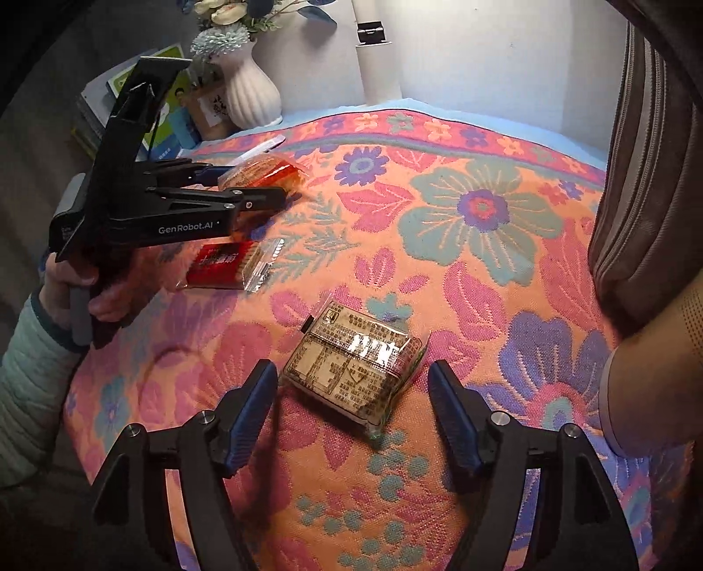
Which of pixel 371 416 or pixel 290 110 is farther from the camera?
pixel 290 110

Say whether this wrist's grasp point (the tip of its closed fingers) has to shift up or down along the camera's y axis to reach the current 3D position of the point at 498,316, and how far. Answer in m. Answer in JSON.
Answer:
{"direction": "up", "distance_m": 0.024}

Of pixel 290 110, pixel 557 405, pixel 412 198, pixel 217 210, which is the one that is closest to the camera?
pixel 557 405

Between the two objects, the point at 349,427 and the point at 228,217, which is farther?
the point at 228,217

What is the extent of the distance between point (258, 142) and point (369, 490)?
390 mm

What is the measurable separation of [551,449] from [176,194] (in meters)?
0.221

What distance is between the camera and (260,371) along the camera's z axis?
10.2 cm

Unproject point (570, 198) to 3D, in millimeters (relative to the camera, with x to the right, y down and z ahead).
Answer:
(188, -80, 159)

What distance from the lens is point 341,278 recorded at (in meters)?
0.162

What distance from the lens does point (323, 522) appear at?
0.088 meters

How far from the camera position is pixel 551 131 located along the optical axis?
25.5 cm

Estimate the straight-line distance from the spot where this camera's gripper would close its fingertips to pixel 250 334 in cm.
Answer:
6.5

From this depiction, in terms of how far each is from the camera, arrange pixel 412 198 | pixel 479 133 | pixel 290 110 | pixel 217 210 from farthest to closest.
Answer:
pixel 290 110
pixel 479 133
pixel 412 198
pixel 217 210

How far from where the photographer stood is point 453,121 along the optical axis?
22.2cm

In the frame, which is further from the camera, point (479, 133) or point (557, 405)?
point (479, 133)

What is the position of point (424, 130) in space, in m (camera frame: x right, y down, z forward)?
(0.075, -0.162, 0.224)

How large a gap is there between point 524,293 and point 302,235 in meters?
0.153

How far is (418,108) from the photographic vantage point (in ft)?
0.749

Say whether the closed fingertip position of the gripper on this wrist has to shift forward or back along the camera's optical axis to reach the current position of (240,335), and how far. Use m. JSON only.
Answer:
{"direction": "forward", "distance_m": 0.024}

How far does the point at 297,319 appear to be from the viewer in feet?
0.498

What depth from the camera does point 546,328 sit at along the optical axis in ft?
0.373

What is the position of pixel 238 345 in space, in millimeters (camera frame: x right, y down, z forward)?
(-66, 31, 149)

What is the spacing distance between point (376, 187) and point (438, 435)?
182mm

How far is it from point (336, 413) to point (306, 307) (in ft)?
0.209

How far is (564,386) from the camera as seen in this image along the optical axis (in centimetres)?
9.5

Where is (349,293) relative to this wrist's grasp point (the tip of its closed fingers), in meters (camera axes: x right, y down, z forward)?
(-0.001, -0.036, 0.026)

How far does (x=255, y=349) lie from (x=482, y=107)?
1.373 feet
